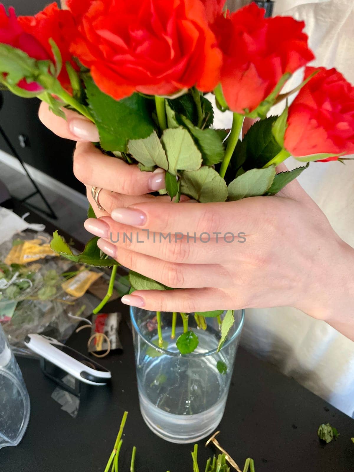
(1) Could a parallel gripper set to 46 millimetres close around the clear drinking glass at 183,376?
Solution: No
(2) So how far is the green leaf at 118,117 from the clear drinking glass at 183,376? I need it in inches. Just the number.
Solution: 11.3
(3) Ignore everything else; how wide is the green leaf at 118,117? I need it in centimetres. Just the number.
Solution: 3.3
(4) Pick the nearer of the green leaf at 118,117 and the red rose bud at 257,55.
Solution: red rose bud
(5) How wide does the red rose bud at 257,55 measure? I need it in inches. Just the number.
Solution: 1.8
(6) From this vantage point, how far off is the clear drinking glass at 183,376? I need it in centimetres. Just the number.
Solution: 43.2
